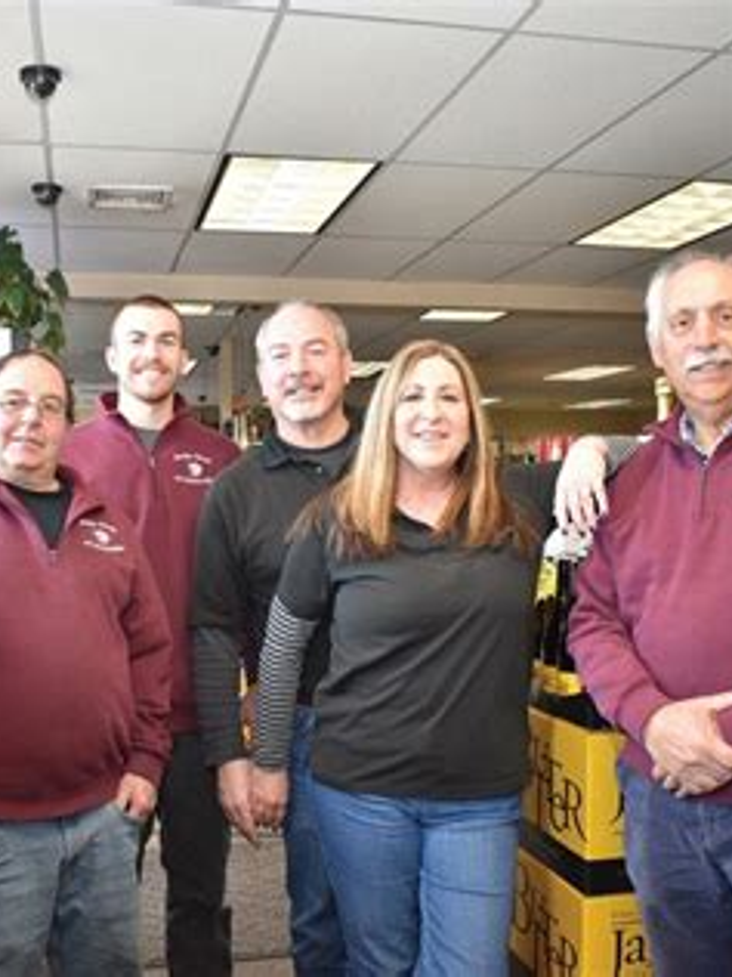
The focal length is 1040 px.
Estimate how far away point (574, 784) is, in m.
2.037
